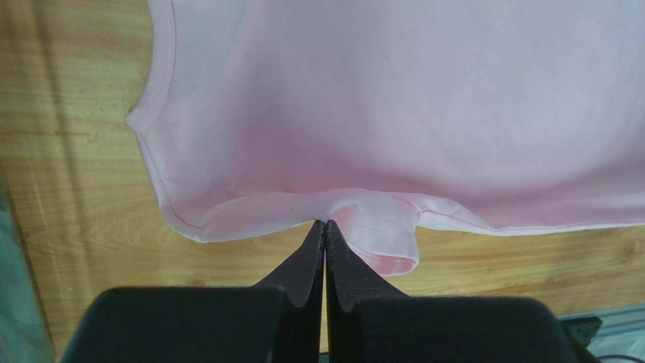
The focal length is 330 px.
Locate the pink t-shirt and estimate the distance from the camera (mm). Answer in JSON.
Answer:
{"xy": [424, 114], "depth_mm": 284}

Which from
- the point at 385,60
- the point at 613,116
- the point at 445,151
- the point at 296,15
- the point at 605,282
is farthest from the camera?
the point at 605,282

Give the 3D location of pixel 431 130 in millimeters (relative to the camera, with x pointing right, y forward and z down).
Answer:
(93, 293, -48)

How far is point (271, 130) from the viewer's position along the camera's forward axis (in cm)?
25.2

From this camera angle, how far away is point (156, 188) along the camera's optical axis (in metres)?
0.24

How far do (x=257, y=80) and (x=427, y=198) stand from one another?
0.19m

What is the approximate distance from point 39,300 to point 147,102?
0.19 metres

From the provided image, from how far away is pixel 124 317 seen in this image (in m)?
0.03

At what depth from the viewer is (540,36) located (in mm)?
283

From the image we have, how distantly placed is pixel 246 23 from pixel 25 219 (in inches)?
8.21

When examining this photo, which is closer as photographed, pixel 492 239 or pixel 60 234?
pixel 60 234

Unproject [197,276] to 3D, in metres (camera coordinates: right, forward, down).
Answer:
(-0.115, 0.290, 0.082)

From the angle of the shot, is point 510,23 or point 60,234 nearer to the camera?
point 60,234

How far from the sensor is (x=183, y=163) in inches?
9.60

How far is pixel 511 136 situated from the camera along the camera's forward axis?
0.32m

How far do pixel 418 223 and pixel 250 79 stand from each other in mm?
206

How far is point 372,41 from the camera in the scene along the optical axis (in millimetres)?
245

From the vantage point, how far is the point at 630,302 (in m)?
0.55
